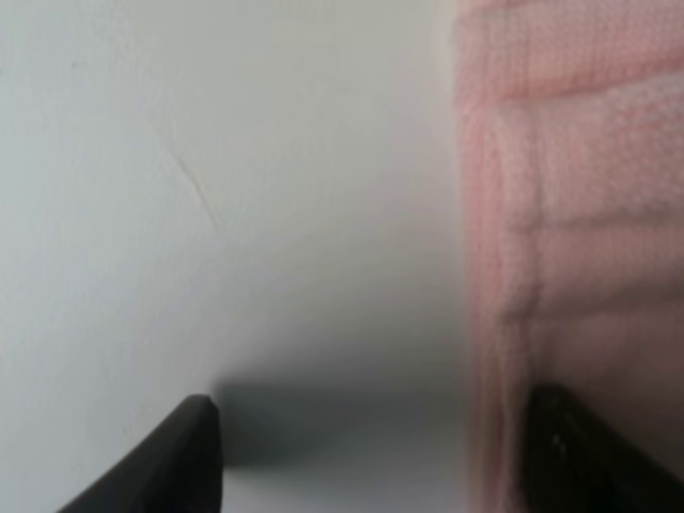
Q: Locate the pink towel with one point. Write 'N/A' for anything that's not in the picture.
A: [576, 213]
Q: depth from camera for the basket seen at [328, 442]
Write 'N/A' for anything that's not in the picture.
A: N/A
